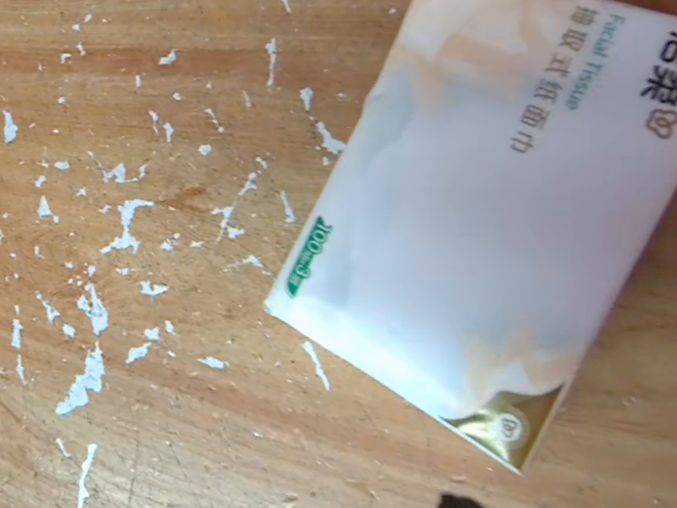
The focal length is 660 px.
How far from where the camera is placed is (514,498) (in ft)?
0.909

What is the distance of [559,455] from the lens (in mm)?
276

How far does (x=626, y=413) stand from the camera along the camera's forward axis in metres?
0.274

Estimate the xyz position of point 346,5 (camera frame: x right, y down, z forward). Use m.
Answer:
(0.003, -0.105, 0.304)

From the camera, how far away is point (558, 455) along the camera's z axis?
10.86 inches

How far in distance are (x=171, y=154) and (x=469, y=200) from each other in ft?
0.478

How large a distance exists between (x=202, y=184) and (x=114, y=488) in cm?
13.9

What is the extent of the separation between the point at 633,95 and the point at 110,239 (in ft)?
0.704

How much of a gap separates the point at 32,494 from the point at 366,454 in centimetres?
16.2

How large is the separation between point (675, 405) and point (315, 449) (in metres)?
0.120

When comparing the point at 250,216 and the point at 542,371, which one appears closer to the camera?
the point at 542,371

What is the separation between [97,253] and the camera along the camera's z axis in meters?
0.315

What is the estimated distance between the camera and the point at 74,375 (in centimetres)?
31.1

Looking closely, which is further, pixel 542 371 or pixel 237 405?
pixel 237 405

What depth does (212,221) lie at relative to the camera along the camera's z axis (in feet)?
1.004

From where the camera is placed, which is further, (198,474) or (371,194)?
(198,474)

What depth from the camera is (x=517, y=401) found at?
0.743 ft

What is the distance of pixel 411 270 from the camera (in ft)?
0.763

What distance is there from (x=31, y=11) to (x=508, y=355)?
29.0 cm

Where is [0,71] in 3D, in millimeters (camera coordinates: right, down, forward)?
(-192, -98, 338)

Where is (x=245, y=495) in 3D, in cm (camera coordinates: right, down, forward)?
(-4.1, 9.4, 29.3)
